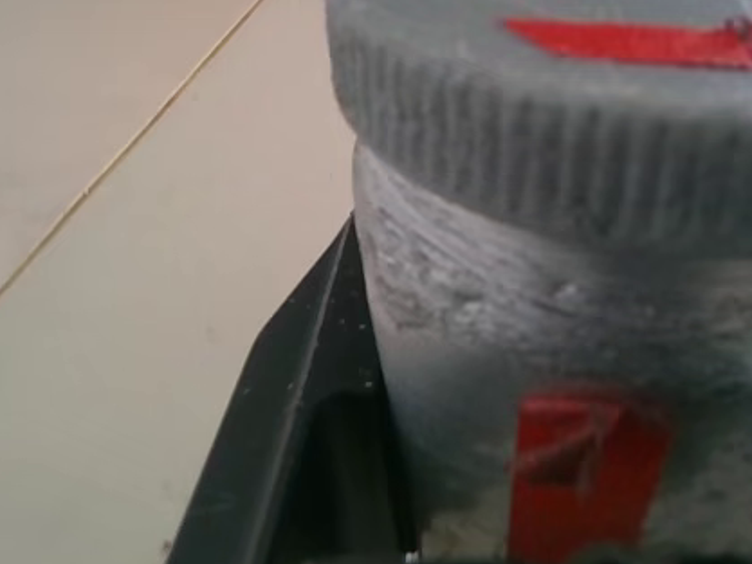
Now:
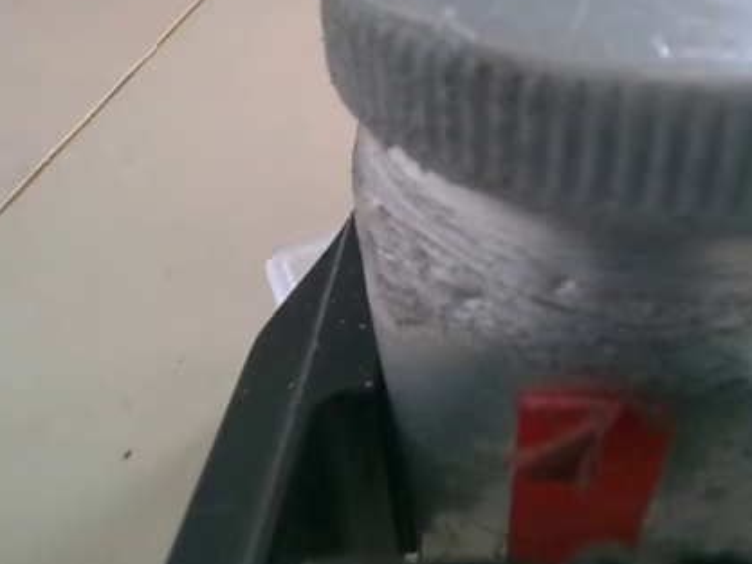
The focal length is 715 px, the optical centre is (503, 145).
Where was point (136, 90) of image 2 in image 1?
[176, 114]
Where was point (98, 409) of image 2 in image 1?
[132, 462]
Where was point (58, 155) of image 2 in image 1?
[98, 182]
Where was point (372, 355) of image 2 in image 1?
on the gripper
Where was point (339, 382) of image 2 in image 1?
on the gripper
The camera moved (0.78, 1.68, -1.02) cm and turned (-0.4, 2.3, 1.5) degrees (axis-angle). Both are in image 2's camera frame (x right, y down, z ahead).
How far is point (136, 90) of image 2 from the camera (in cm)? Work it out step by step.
Match in image 1: (176, 114)
Lens distortion: small
Without the rotation = (176, 114) rotated by (0.4, -2.3, -1.5) degrees = (140, 117)
Disparity in y = 117 − 90 = 27 px
Pixels from centre = 117 − 145 = -28 px
Depth = (focal length × move down − pixels from centre × move ahead) / disparity = (715 × 1.68 − (-28) × (-1.02)) / 27 = (1201.2 − 28.56) / 27 = 1172.64 / 27 = 43.4 cm
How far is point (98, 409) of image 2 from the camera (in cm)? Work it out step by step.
Match in image 1: (132, 462)
Lens distortion: too large to triangulate
Depth ≈ 23.6 cm
